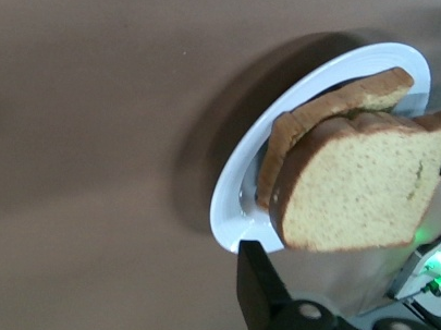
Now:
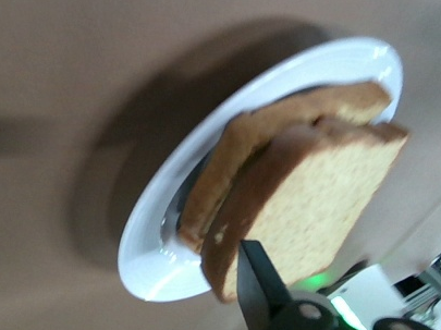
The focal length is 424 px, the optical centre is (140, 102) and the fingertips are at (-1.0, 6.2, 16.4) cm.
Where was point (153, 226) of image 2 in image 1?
[233, 197]
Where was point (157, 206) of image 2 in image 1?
[234, 183]
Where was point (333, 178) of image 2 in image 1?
[371, 158]
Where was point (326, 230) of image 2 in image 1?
[384, 204]
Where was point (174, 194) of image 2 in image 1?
[245, 173]
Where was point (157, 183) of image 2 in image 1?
[230, 167]
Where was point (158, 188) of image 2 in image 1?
[232, 170]
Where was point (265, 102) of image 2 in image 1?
[302, 102]
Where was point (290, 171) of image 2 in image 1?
[317, 151]
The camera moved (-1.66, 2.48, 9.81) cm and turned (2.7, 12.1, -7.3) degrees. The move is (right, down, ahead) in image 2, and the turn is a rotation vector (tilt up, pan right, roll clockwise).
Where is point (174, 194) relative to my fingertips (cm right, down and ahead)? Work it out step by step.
Match in image 1: (245, 173)
Lens distortion: small
Corrected for the turn = (245, 173) rotated by (-2.7, -12.1, 7.3) degrees = (143, 198)
Parallax in x = 143 - 174 = -31 px
Pixels from centre = 143 - 140 = 3 px
Depth = (focal length * move right - pixels from centre * move ahead) / parallax = (424 * (-1.66) - 3 * 9.81) / (-31) = (-703.84 - 29.43) / (-31) = -733.27 / (-31) = 23.7 cm
Right of the camera = (x - centre x) * depth / focal length = (174 - 140) * 23.7 / 424 = 1.9 cm
Down from the camera = (y - centre y) * depth / focal length = (194 - 102) * 23.7 / 424 = 5.1 cm
Offset = (right, down, depth) - fingertips = (1.9, 5.1, 23.7) - (-1.0, 6.2, 16.4) = (2.9, -1.1, 7.3) cm
Is that point where the fingertips would close? no
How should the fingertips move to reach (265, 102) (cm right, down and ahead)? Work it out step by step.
Match in image 1: (302, 102)
Lens distortion: small
Corrected for the turn = (302, 102) rotated by (-2.7, -12.1, 7.3) degrees = (204, 135)
Parallax in x = 204 - 265 = -61 px
Pixels from centre = 204 - 140 = 64 px
Depth = (focal length * move right - pixels from centre * move ahead) / parallax = (424 * (-1.66) - 64 * 9.81) / (-61) = (-703.84 - 627.84) / (-61) = -1331.68 / (-61) = 21.8 cm
Right of the camera = (x - centre x) * depth / focal length = (265 - 140) * 21.8 / 424 = 6.4 cm
Down from the camera = (y - centre y) * depth / focal length = (102 - 102) * 21.8 / 424 = 0.0 cm
Offset = (right, down, depth) - fingertips = (6.4, 0.0, 21.8) - (-1.0, 6.2, 16.4) = (7.4, -6.2, 5.4) cm
Is that point where the fingertips would close? no
